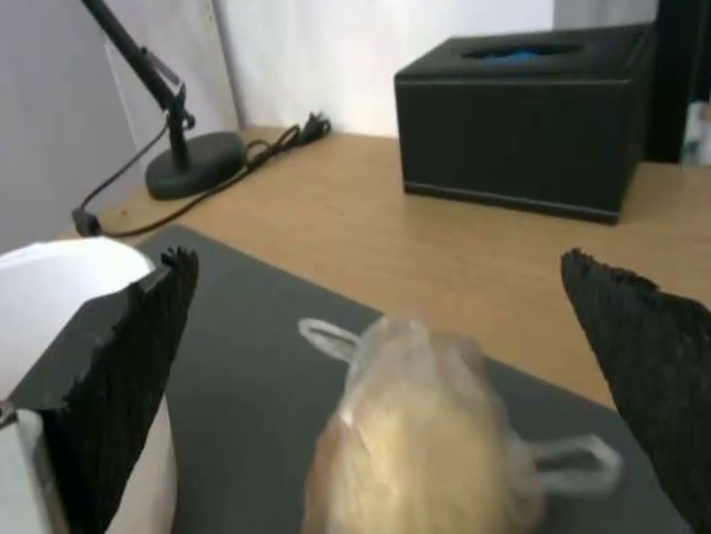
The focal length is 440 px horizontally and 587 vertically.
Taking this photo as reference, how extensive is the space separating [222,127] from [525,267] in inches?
24.44

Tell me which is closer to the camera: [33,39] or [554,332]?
[554,332]

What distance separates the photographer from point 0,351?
27.2cm

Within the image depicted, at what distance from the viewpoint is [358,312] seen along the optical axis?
320mm

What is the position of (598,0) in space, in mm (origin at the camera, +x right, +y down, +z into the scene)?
(303, -248, 549)

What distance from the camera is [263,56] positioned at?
705mm

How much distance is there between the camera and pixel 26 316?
10.70 inches

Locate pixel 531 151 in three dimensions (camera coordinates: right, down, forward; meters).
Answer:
(0.146, -0.072, 0.367)

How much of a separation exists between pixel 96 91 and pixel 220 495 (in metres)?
0.91

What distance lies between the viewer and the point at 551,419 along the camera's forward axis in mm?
230

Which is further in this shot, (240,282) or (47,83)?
(47,83)

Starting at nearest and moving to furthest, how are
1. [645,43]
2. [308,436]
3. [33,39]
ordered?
[308,436] → [645,43] → [33,39]

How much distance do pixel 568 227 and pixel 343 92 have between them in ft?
1.23

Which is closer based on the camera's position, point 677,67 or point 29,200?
point 677,67

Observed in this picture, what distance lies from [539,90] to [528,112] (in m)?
0.02

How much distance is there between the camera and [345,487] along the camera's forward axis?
0.16 m

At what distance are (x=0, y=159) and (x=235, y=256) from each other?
647 mm

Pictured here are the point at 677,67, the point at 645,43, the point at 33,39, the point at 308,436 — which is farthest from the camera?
the point at 33,39

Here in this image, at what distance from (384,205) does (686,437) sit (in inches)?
14.01

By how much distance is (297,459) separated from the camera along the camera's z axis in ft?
0.80

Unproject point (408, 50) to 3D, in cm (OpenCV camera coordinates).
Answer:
(6.6, -20.1, 54.5)

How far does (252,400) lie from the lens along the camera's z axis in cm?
28.0

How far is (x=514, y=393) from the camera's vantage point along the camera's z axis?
0.808 feet
